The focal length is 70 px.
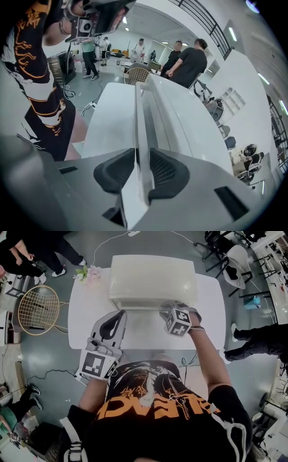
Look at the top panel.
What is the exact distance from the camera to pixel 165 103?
0.392 ft

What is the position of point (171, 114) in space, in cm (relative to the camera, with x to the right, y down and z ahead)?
(4.7, 0.0, 10.7)

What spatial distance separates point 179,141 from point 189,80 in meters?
1.04

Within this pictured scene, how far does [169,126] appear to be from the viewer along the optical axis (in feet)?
0.33

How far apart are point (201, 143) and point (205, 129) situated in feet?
0.19

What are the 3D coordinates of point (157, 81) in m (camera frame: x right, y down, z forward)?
(0.038, -0.084, 0.162)

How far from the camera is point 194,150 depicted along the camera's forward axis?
0.08m

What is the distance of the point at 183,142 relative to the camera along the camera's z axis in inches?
3.30

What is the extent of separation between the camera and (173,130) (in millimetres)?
93

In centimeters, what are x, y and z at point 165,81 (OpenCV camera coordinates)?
(6.8, -10.5, 19.4)

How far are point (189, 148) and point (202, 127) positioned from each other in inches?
3.44

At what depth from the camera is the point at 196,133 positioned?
10.4 centimetres

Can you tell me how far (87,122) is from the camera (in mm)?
822

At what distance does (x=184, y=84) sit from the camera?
2.734ft

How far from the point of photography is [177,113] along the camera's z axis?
0.11 metres
